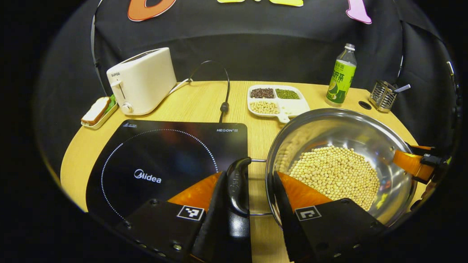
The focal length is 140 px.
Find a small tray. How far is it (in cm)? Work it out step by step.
Position in the image: (292, 107)
Opposite edges: (247, 102), (308, 105)
Apparent size = √((308 − 247)² + (105 − 102)²) = 61 px
True size ≈ 15.3 cm
Distance = focal length × true size / apparent size = 140 × 15.3 / 61 = 35.1 cm
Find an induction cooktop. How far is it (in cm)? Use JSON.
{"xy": [160, 155], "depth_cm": 16.8}
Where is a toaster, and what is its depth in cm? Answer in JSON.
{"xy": [142, 76], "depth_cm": 25.9}
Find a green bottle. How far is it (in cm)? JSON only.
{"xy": [345, 63], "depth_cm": 27.9}
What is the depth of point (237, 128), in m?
0.237
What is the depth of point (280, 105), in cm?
33.3
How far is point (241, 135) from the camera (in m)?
0.223
